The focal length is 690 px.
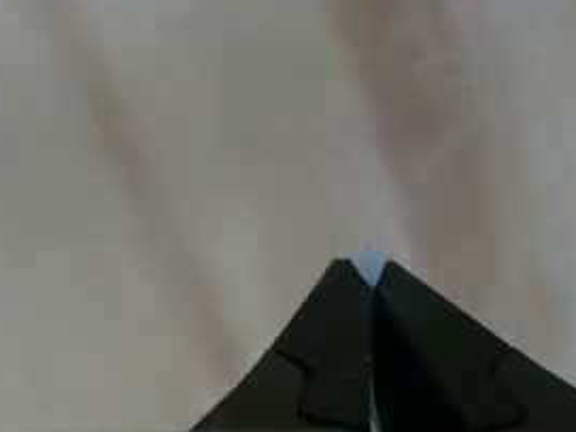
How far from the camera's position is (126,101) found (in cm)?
12.1

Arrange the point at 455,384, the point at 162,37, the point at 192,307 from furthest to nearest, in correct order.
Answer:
the point at 192,307
the point at 162,37
the point at 455,384

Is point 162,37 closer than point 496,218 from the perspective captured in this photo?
Yes

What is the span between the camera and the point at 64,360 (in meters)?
0.139

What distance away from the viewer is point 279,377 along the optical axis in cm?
6.9

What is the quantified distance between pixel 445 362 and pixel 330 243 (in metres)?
0.065

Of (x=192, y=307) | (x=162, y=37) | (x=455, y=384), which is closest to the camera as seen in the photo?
(x=455, y=384)

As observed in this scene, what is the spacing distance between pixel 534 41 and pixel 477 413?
8.6 centimetres

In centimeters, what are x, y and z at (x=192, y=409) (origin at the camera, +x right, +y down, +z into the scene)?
(-2.0, 4.0, 14.7)

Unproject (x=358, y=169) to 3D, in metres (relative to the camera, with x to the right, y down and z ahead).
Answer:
(0.013, -0.009, 0.130)

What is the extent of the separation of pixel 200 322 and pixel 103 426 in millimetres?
31

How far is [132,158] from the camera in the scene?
4.92 inches

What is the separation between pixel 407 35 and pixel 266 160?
0.113ft

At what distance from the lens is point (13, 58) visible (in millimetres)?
116

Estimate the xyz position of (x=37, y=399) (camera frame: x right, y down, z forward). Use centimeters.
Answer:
(-5.0, 3.7, 14.2)

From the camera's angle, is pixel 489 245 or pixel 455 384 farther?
pixel 489 245

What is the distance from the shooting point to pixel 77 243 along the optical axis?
0.130 meters

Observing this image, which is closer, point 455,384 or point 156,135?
point 455,384

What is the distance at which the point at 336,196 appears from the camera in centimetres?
13.2

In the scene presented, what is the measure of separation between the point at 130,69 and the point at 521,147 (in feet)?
0.247

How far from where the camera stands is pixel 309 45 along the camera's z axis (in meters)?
0.121

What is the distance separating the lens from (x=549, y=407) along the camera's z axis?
0.063 m
